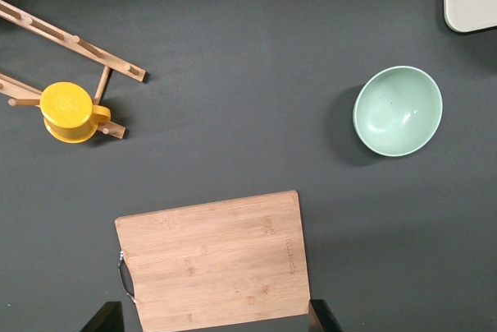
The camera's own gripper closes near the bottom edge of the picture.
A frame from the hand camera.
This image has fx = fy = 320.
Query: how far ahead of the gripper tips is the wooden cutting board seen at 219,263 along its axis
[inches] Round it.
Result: around 16 in
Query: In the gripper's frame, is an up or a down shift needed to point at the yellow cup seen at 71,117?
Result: up
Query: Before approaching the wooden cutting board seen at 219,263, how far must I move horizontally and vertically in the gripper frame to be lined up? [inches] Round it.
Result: 1 in left, 4 in down
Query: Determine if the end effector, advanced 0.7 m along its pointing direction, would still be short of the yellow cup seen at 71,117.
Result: no
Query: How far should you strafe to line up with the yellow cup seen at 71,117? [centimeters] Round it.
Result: 22 cm left
